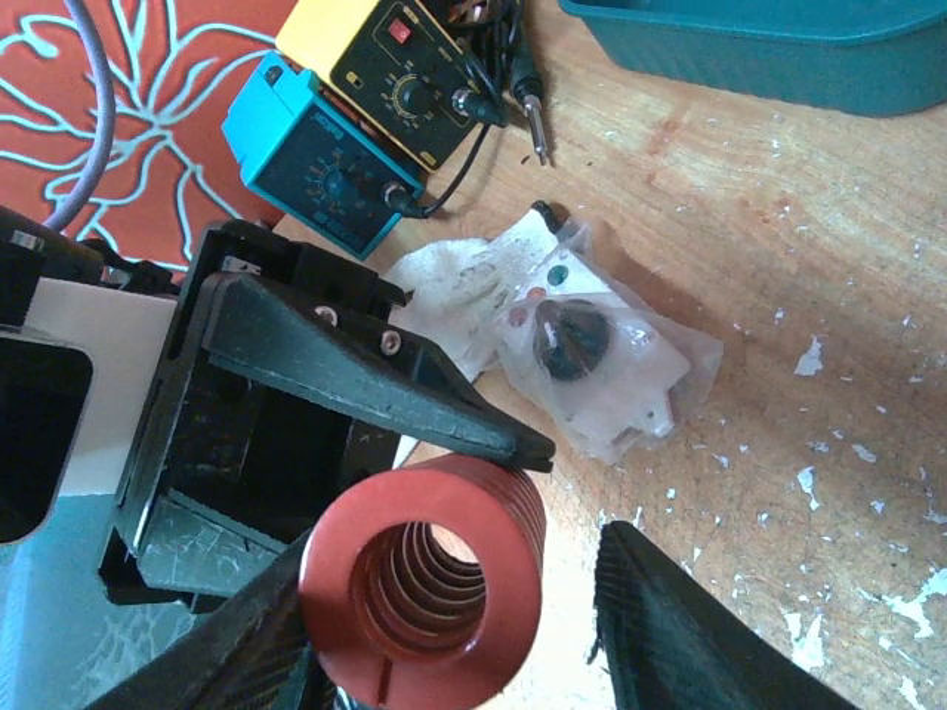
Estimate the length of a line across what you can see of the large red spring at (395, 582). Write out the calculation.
Physical span: about 3.1 cm
Edges: (301, 582), (540, 582)
Apparent span = 540 - 301 = 239 px
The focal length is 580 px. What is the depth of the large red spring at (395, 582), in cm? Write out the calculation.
Depth = focal length * physical span / apparent span = 580 * 3.1 / 239 = 7.5 cm
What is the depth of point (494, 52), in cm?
44.0
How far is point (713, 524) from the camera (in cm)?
24.0
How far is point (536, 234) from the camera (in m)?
0.357
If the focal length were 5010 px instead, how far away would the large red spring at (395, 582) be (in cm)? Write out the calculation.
Depth = focal length * physical span / apparent span = 5010 * 3.1 / 239 = 65.0 cm
